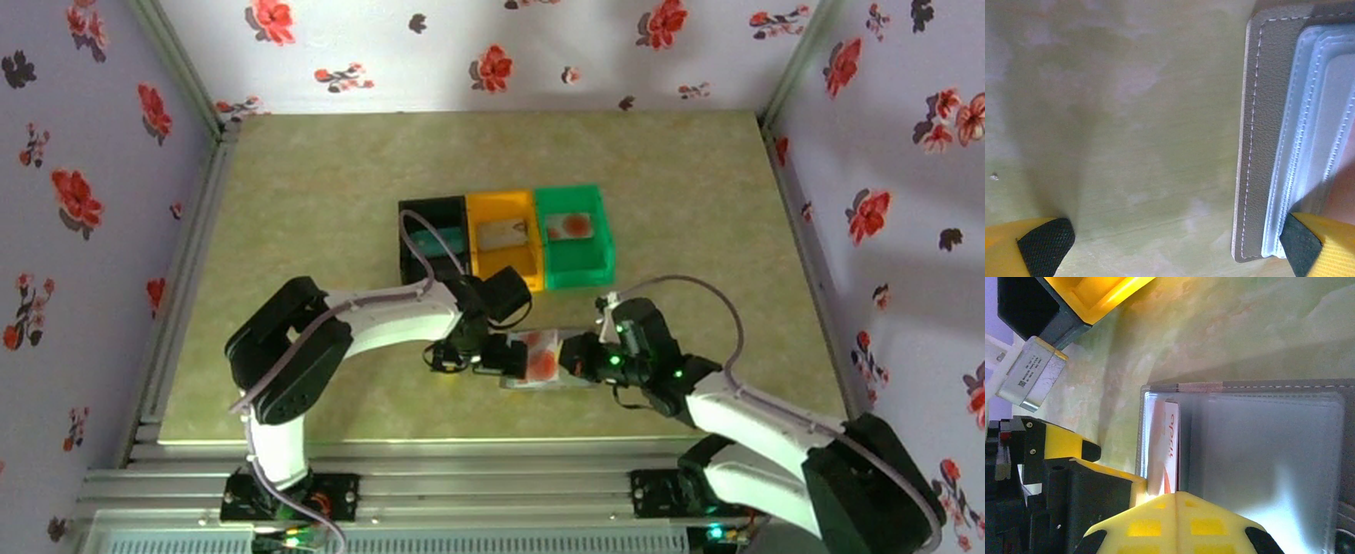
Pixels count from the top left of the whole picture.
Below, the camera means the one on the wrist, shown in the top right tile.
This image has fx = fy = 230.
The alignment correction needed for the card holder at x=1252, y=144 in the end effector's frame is three centimetres to the right and three centimetres up.
